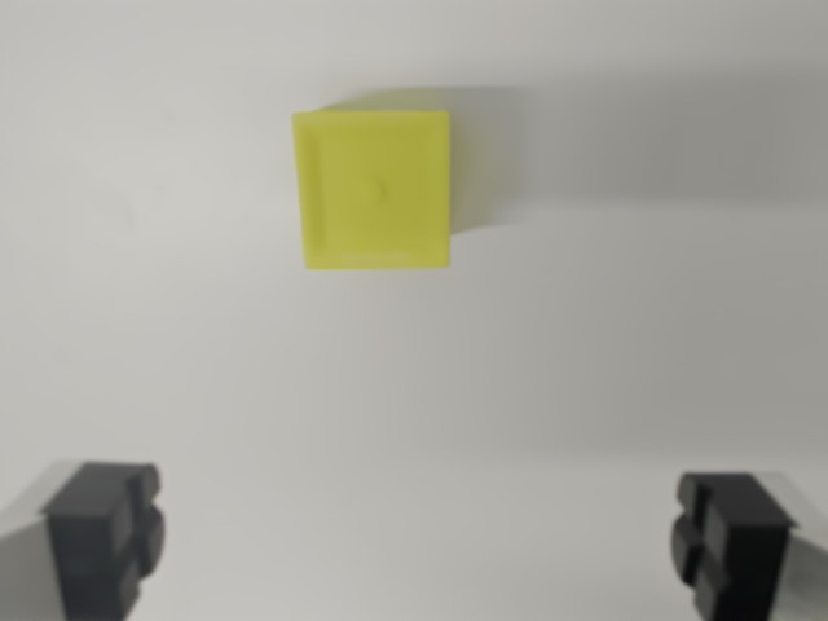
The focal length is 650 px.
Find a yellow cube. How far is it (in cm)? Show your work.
Pixel: (375, 184)
Endpoints: (371, 111), (371, 268)
Size in pixels = 268 − 111 = 157 px
Actual size ≈ 5.4 cm
Distance from the camera = focal length × actual size / size in pixels = 650 × 5.4 / 157 = 22.4 cm
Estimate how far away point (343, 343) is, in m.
0.303
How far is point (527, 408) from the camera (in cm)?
31.5
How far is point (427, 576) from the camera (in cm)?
34.5
